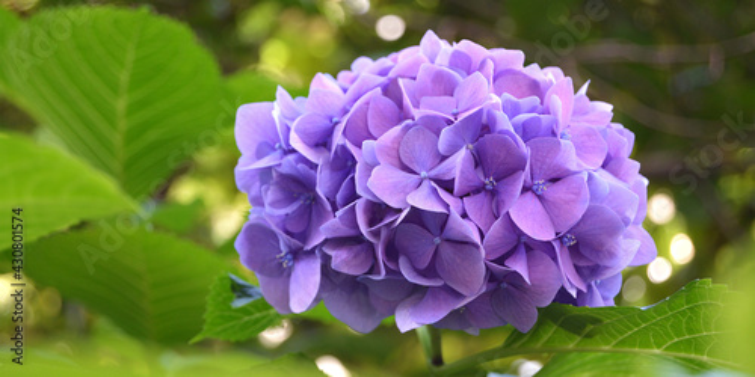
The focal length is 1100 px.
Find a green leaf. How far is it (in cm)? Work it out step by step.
Location: (130, 278)
Edge pixels: (27, 251), (204, 297)
Apparent span = sqrt((204 - 27)^2 + (297 - 251)^2) = 183 px
Physical span ≈ 8.5 cm
Distance from the camera = focal length * physical span / apparent span = 1100 * 8.5 / 183 = 51.1 cm
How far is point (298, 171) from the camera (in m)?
0.398
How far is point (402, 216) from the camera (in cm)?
37.4
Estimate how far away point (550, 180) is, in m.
0.388
